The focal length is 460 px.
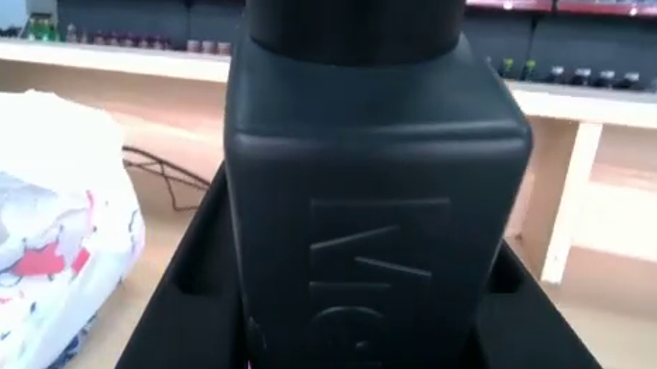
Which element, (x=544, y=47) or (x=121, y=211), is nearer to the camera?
(x=121, y=211)

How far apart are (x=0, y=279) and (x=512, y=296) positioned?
0.42 meters

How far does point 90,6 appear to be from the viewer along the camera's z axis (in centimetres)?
209.2

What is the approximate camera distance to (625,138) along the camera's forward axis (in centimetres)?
45.9

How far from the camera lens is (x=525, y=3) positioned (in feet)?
5.58

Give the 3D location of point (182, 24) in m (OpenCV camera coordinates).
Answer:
(-0.691, -0.754, 2.088)

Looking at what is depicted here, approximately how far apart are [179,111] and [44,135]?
214mm

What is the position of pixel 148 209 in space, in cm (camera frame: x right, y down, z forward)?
(-21.4, 2.9, 52.8)

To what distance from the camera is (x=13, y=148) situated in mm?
383

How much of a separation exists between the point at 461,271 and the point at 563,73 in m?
2.03

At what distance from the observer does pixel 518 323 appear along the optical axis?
7.9 centimetres

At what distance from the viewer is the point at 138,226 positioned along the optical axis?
0.34m

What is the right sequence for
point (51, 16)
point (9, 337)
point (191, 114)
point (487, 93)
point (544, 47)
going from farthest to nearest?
point (51, 16), point (544, 47), point (191, 114), point (9, 337), point (487, 93)

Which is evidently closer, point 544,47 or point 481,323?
point 481,323

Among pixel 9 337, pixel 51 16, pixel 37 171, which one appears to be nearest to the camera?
pixel 9 337

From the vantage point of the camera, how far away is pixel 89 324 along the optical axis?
0.31 m

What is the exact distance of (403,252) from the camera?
0.204 ft

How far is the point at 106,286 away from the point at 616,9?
1.96m

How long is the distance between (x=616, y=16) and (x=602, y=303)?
173.5 cm

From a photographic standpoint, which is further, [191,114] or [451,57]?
[191,114]

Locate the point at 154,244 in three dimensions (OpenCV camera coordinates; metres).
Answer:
(-0.177, 0.061, 0.453)

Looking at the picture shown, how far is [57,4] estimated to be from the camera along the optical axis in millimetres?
2122

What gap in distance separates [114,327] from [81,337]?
0.094 feet
